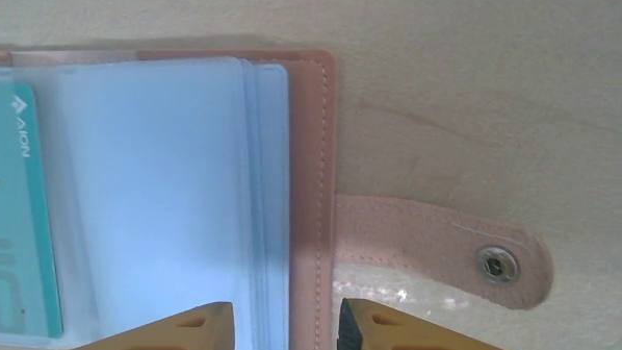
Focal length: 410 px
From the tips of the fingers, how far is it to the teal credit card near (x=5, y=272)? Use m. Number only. 0.108
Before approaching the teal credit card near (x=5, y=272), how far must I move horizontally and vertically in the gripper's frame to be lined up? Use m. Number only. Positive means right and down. -0.098, 0.022
